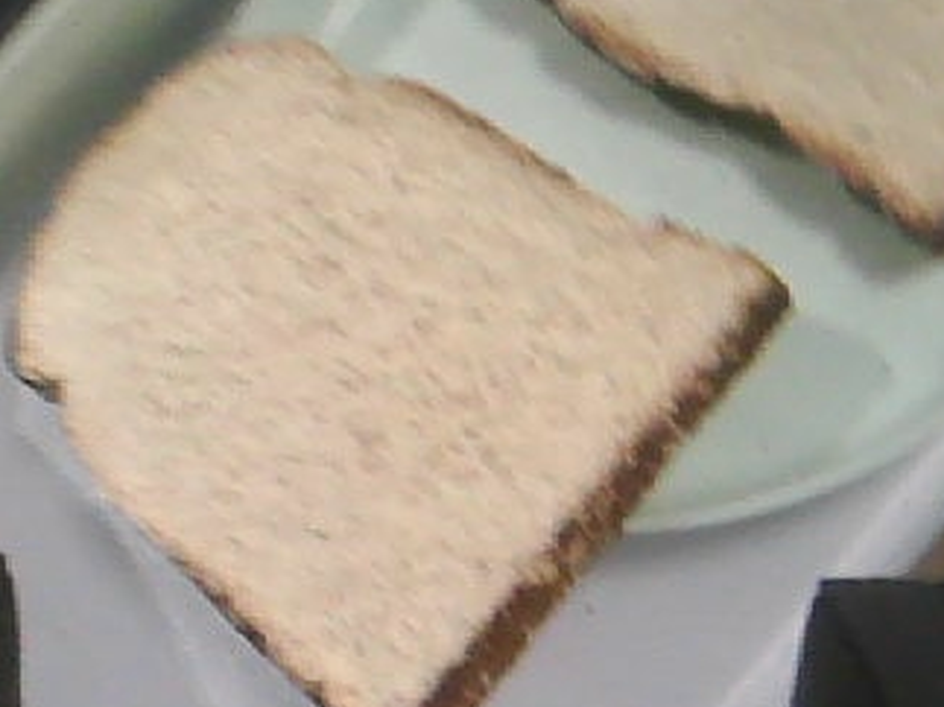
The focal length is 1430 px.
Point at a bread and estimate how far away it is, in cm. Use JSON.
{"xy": [375, 369], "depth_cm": 27.6}
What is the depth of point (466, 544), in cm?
25.4
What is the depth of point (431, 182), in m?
0.287
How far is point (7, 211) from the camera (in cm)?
32.3
